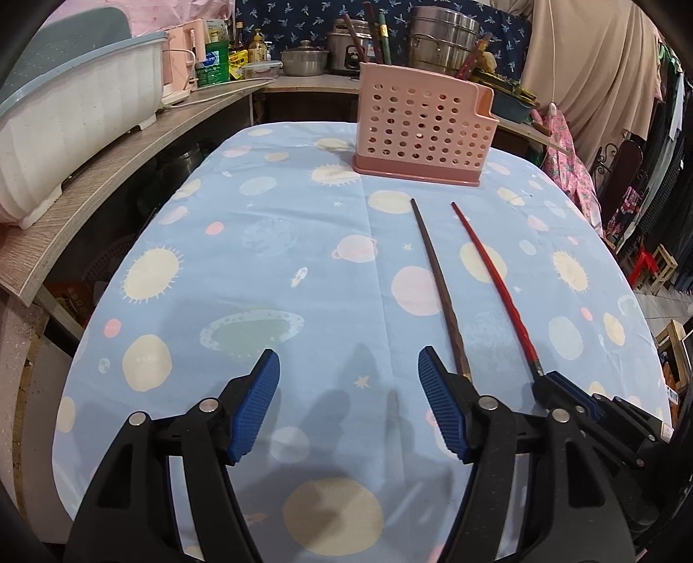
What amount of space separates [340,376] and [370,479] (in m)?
0.068

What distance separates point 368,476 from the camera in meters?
0.120

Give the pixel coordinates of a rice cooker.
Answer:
(346, 43)

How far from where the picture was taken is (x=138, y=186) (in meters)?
0.519

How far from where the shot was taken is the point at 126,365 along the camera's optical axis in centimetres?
14.2

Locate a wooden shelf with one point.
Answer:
(108,173)

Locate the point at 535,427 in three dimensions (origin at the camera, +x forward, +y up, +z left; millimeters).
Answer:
(62, -49, -63)

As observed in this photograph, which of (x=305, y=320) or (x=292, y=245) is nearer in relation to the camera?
(x=305, y=320)

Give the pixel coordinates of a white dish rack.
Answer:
(65, 125)

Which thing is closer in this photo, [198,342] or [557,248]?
[198,342]

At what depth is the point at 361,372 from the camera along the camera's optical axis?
0.532ft

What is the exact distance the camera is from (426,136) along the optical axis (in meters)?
0.282

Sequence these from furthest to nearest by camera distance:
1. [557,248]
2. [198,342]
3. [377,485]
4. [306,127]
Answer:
[306,127] → [557,248] → [198,342] → [377,485]

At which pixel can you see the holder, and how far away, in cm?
[422,125], 27.5 cm

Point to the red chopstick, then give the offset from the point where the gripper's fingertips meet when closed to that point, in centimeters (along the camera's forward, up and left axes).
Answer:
(500, 286), offset (8.3, 3.0, -13.9)

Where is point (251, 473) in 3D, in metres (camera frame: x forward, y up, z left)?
(0.115, -0.109, 0.054)

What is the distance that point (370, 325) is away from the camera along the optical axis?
185mm

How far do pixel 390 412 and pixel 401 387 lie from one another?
18 mm

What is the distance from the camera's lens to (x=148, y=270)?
201 millimetres

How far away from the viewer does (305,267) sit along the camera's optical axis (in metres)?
0.215

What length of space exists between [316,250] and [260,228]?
6.3 centimetres

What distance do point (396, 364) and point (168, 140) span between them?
417mm
